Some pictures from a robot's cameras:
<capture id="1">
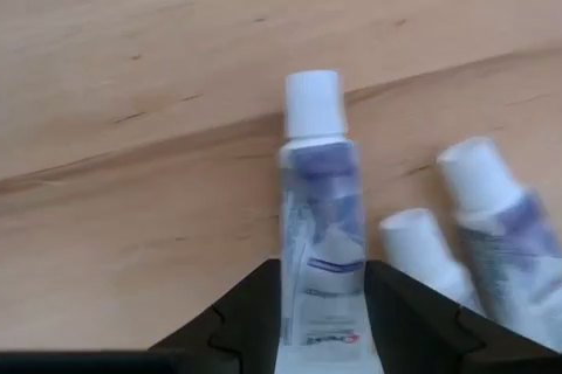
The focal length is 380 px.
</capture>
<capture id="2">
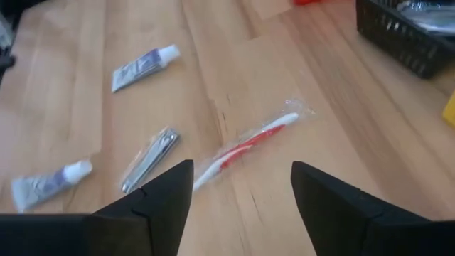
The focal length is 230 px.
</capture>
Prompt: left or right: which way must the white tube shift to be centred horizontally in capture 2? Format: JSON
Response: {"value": "right"}

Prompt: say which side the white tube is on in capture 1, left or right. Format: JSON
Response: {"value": "right"}

